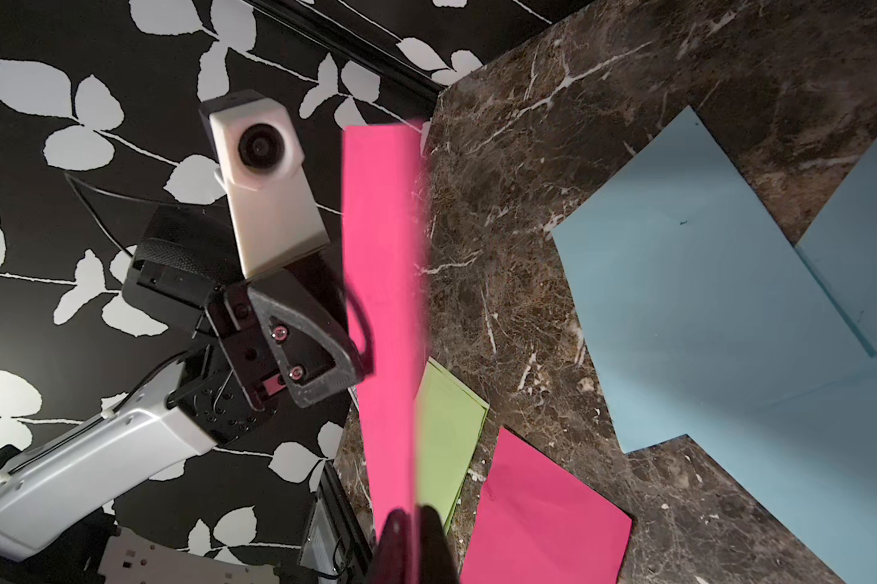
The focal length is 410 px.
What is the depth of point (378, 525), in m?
0.221
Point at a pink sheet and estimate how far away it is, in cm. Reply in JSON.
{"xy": [544, 558], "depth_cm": 33.6}
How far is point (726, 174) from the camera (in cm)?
28.5
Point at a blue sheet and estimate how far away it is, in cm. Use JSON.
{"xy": [714, 330], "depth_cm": 26.9}
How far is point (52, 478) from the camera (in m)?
0.278
